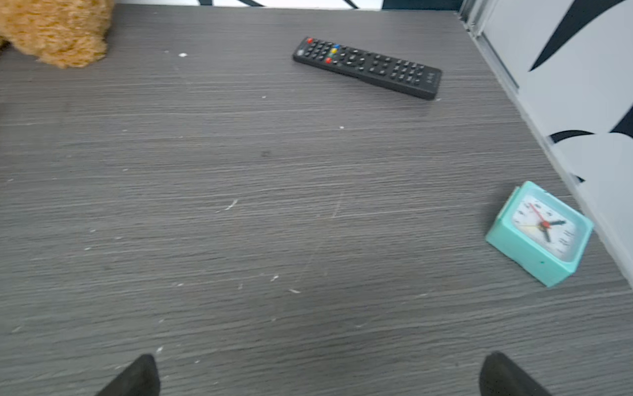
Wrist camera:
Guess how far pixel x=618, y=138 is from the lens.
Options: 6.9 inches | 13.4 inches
13.4 inches
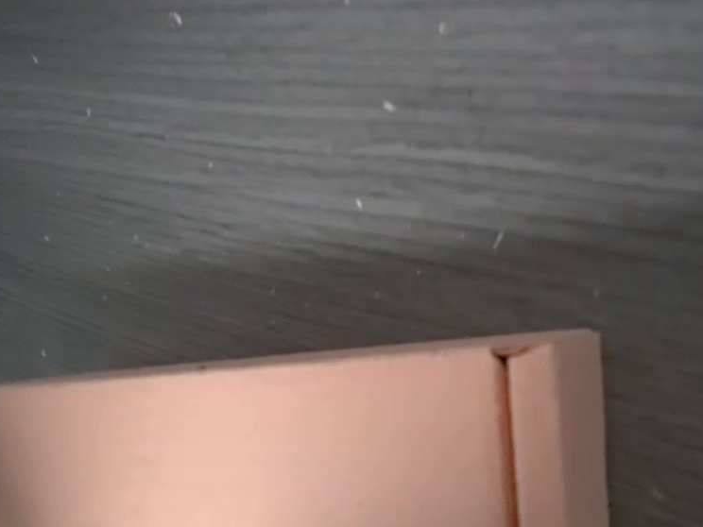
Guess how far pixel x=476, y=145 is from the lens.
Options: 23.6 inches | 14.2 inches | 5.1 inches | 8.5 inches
5.1 inches
